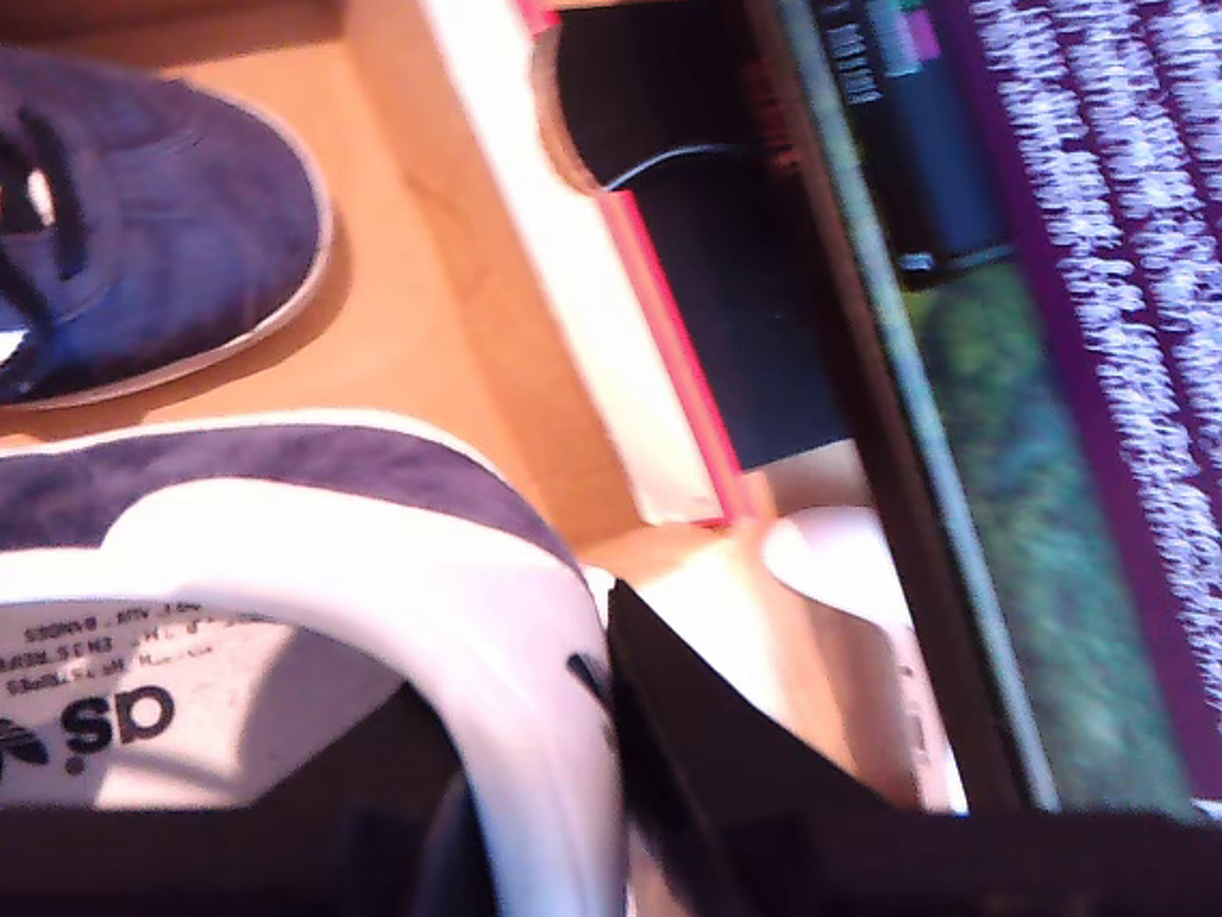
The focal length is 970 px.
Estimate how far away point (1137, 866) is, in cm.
5.3
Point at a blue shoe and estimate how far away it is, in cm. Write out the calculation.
Position in the image: (78, 230)
Edges: (89, 61), (89, 400)
Size in pixels = 400 - 61 = 339 px
True size ≈ 8.6 cm
Distance = focal length × true size / size in pixels = 970 × 8.6 / 339 = 24.6 cm
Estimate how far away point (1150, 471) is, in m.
0.20
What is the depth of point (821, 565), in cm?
35.3
